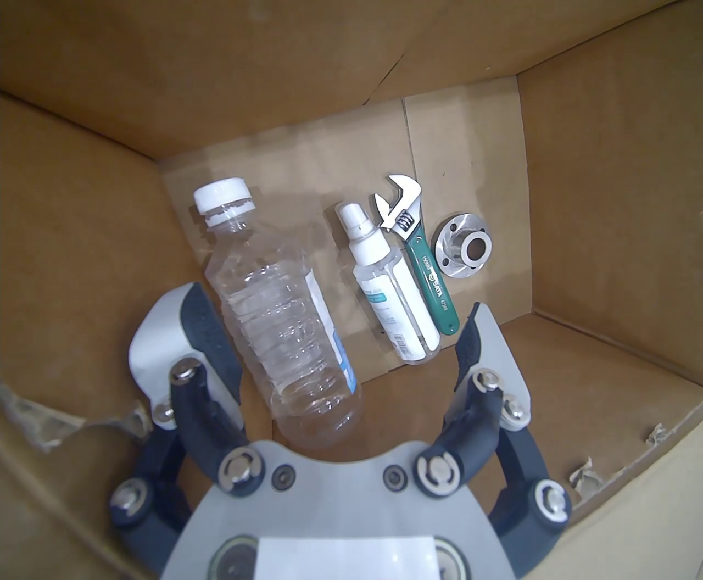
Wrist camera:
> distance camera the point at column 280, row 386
The camera is 6.2 in from the point at column 280, row 386.
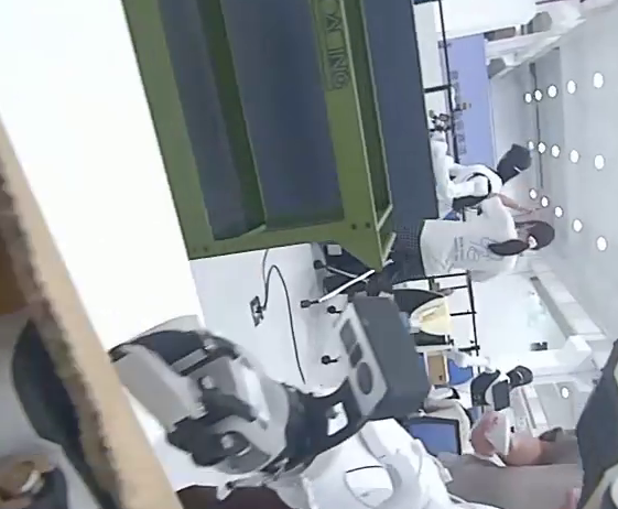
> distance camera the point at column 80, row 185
The camera is 18.5 in from the point at column 80, row 185.
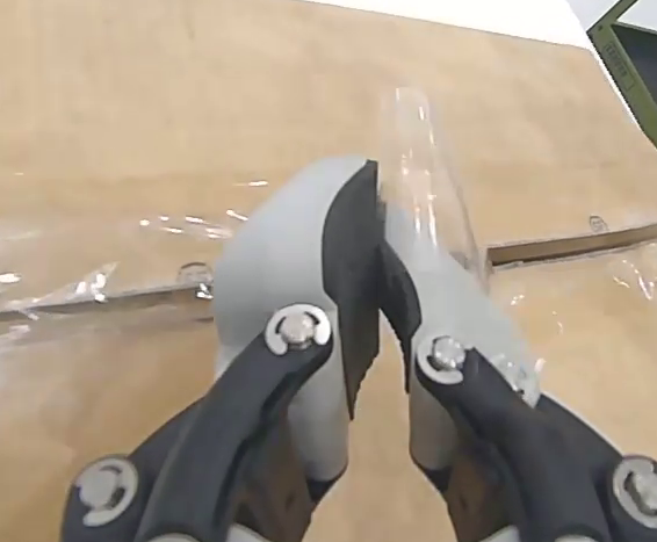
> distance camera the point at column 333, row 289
The camera is 3.8 in from the point at column 333, row 289.
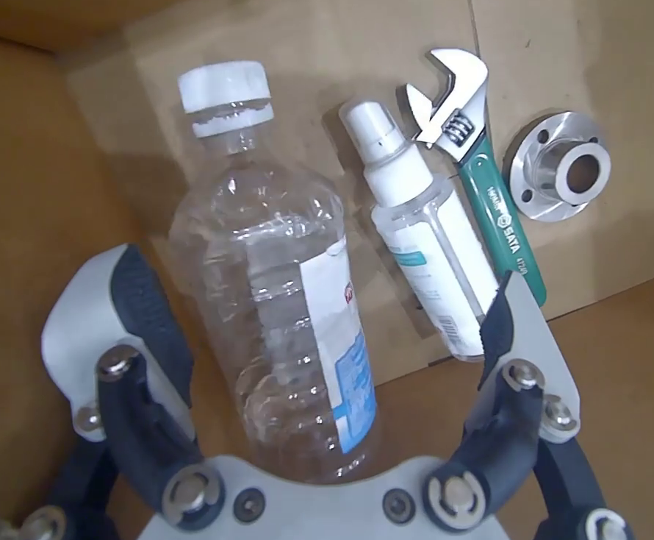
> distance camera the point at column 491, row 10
The camera is 5.9 in from the point at column 491, row 10.
